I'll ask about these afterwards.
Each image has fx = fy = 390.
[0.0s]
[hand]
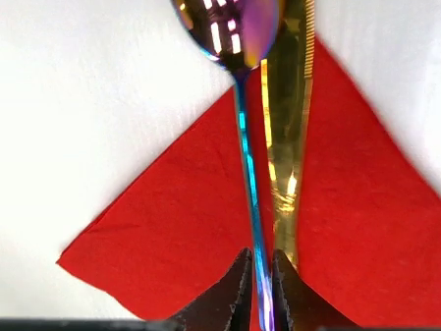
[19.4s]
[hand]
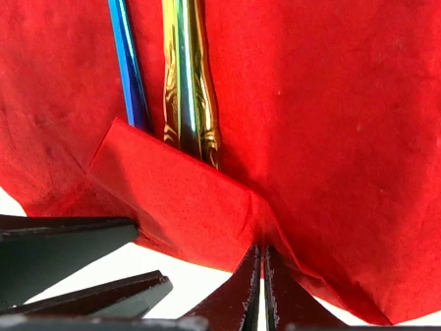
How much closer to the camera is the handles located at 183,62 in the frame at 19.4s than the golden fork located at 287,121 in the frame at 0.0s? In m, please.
0.052 metres.

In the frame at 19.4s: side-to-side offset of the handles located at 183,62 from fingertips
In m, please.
Left 0.023 metres.

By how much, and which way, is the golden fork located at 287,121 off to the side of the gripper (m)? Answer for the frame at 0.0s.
Right 0.011 metres.

